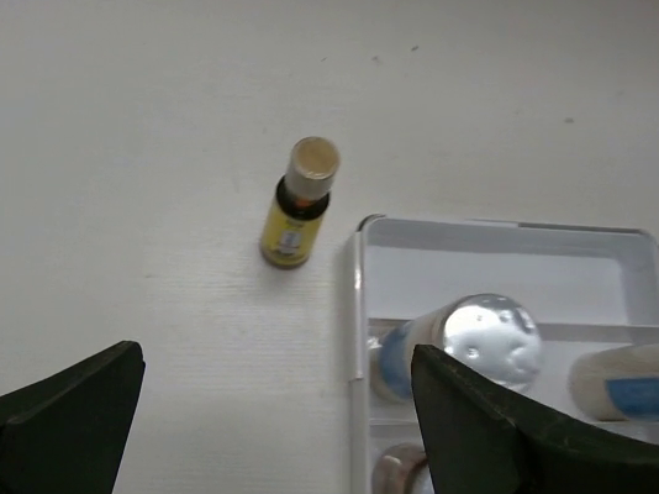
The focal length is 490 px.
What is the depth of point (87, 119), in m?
0.425
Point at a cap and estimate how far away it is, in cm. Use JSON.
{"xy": [314, 166], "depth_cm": 27.2}
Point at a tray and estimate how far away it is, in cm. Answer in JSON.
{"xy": [590, 283], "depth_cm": 44.3}
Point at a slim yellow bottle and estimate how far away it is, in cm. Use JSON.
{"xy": [302, 196], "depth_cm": 29.3}
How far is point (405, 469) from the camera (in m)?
0.323
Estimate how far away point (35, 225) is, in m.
0.398
